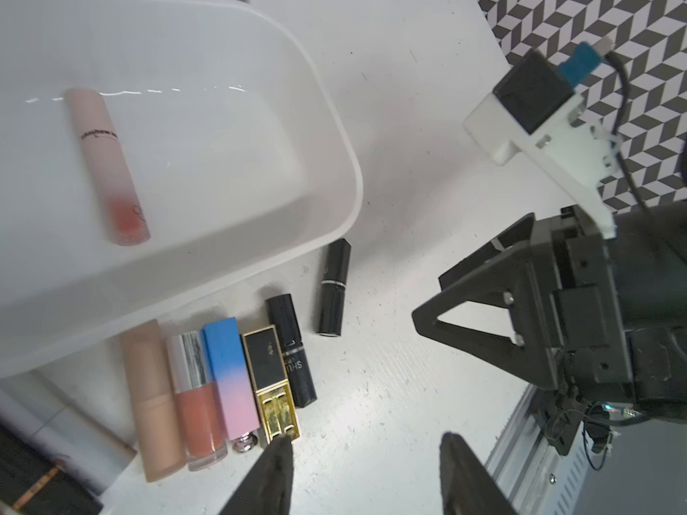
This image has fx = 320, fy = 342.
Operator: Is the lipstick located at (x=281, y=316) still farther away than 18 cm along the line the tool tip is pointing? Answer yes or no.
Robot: no
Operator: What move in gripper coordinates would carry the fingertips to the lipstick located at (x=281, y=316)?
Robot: 5.1 cm left; 5.6 cm down; 13.4 cm forward
